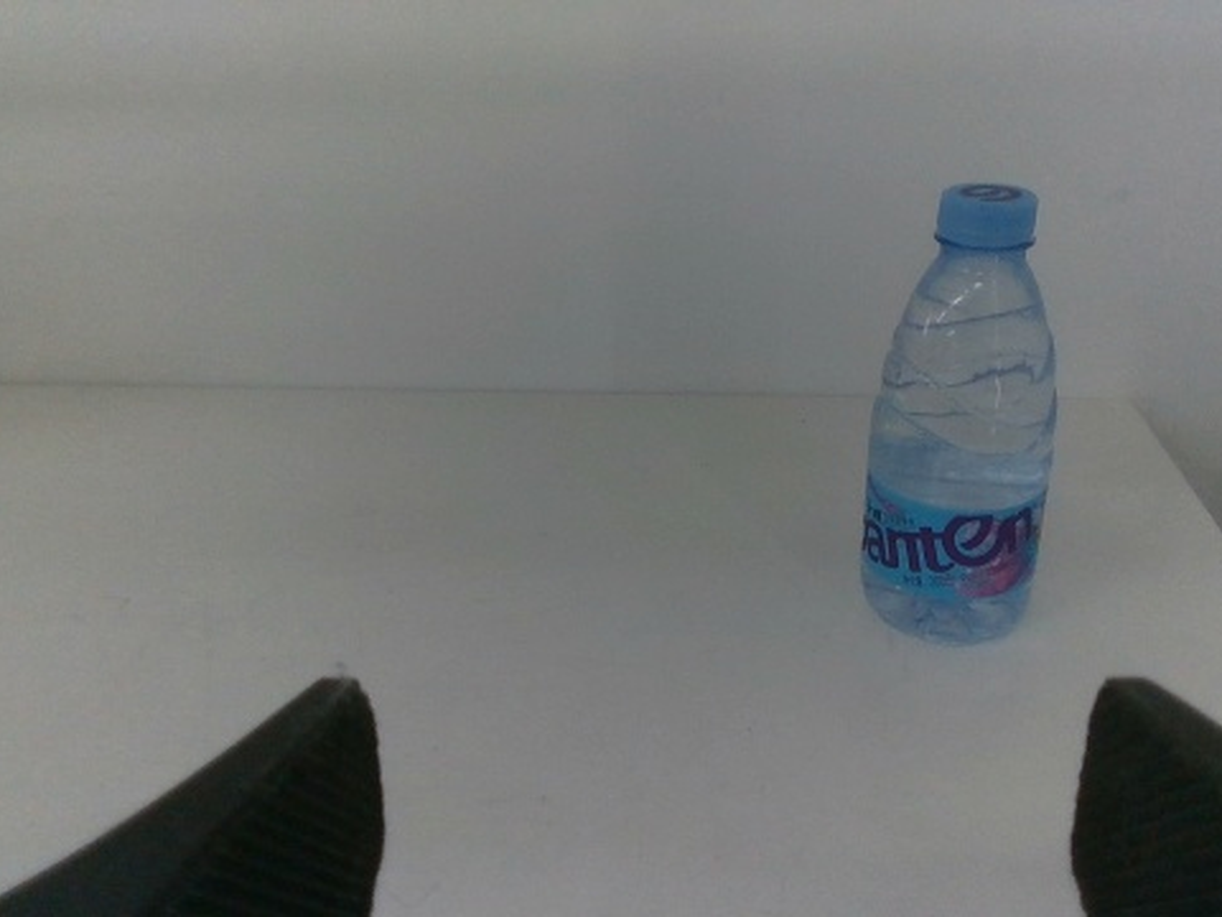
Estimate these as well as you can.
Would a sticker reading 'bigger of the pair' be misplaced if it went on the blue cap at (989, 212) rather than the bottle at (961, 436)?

yes

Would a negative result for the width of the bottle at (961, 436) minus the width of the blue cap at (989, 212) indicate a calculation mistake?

yes

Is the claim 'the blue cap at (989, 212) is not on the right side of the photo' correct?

no

